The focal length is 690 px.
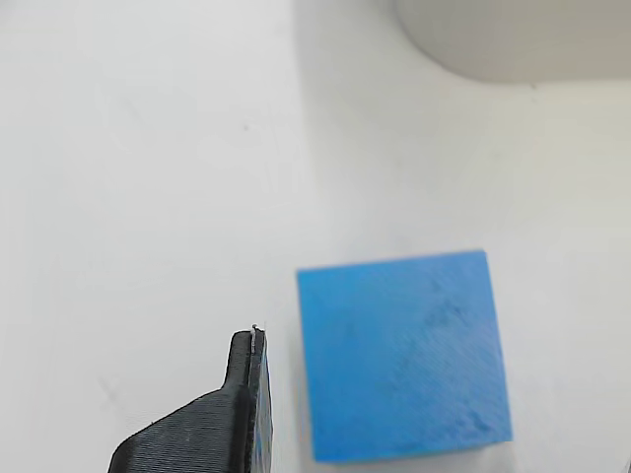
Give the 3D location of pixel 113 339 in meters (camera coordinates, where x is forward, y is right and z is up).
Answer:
(0.208, -0.071, -0.033)

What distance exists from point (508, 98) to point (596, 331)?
87 millimetres

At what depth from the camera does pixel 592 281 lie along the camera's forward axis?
206 millimetres

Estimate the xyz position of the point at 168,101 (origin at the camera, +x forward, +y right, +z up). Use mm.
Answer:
(236, -60, 50)

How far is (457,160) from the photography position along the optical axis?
222 mm

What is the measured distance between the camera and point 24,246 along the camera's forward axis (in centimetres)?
22.1

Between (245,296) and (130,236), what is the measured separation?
0.045m

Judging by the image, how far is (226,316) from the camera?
0.209m

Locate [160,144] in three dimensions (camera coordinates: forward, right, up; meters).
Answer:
(0.230, -0.061, 0.033)

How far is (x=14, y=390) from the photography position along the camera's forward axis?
8.00 inches

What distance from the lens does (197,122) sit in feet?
0.761

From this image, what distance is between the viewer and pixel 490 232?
0.213 metres

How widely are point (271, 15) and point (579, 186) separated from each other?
5.10 inches

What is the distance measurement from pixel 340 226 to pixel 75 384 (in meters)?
0.102

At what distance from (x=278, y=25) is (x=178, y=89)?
0.045 meters

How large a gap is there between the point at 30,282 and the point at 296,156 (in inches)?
4.09

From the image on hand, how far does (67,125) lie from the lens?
0.235m

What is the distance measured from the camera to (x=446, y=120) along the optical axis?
227 millimetres
